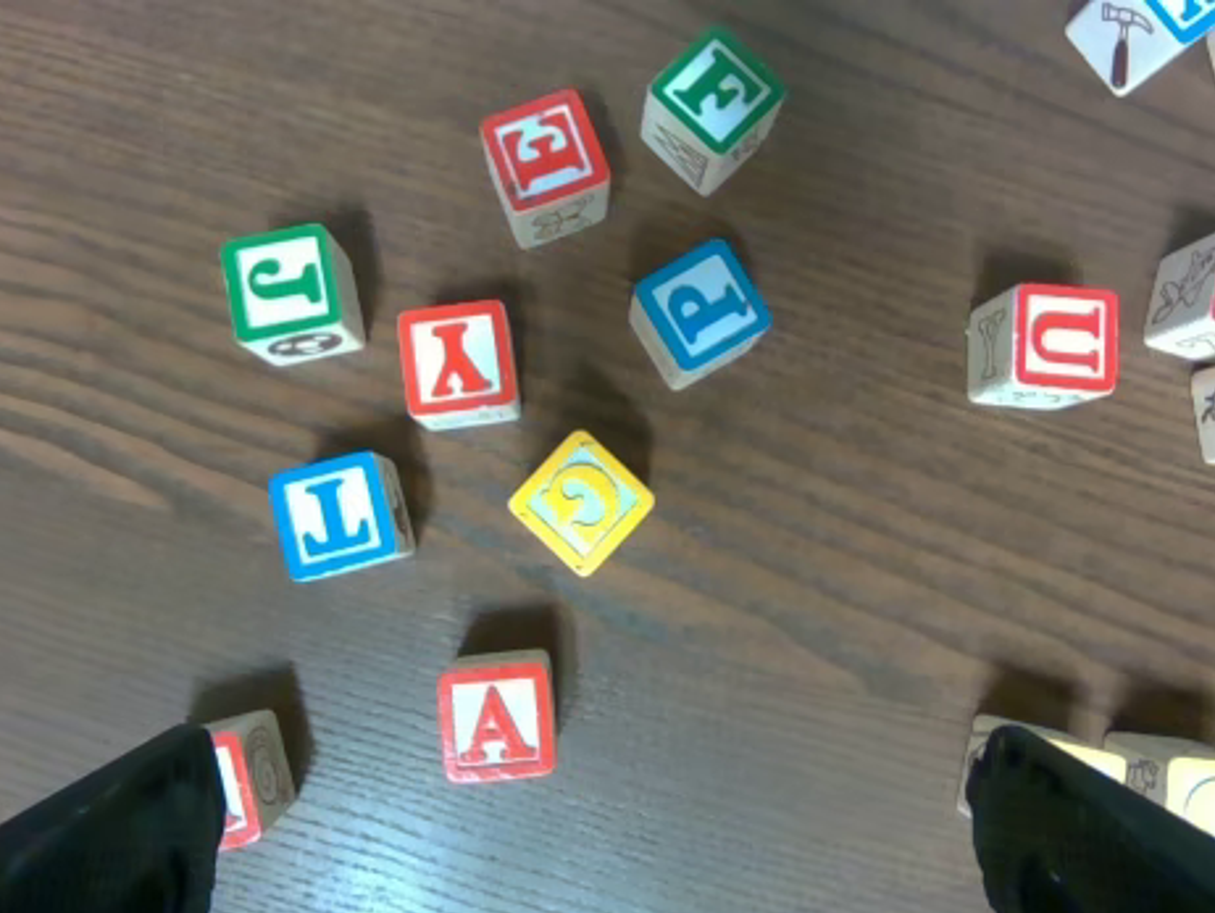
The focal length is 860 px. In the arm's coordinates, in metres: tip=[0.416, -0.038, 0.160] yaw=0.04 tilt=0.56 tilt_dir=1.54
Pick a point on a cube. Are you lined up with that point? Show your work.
Cube: at (698, 306)
Going straight down, the gripper lands at: (561, 642)
Gap right in the image ≈ 0.037 m
Gap up in the image ≈ 0.096 m
Image right, in the arm's axes = (cos(yaw), sin(yaw)) = (cos(0.04), sin(0.04)) = (0.999, 0.040)
Image up, in the arm's axes = (-sin(yaw), cos(yaw)) = (-0.040, 0.999)
Move = gap right × image right + gap up × image up = 0.037 × (0.999, 0.040) + 0.096 × (-0.040, 0.999) = (0.033, 0.097) m
Goal = tip + move = (0.416, -0.038) + (0.033, 0.097) = (0.449, 0.059) m
Distance to move = √(0.033² + 0.097²) = 0.102 m
Lined up (within 0.02 m)? 0.102 ≥ 0.02, so no
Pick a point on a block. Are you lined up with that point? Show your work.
Block: at (579, 503)
Going straight down, the gripper lands at: (561, 642)
Gap right in the image ≈ 0.005 m
Gap up in the image ≈ 0.040 m
Image right, in the arm's axes = (cos(yaw), sin(yaw)) = (cos(0.04), sin(0.04)) = (0.999, 0.040)
Image up, in the arm's axes = (-sin(yaw), cos(yaw)) = (-0.040, 0.999)
Move = gap right × image right + gap up × image up = 0.005 × (0.999, 0.040) + 0.040 × (-0.040, 0.999) = (0.003, 0.040) m
Goal = tip + move = (0.416, -0.038) + (0.003, 0.040) = (0.419, 0.002) m
Distance to move = √(0.003² + 0.040²) = 0.040 m
Lined up (within 0.02 m)? 0.040 ≥ 0.02, so no
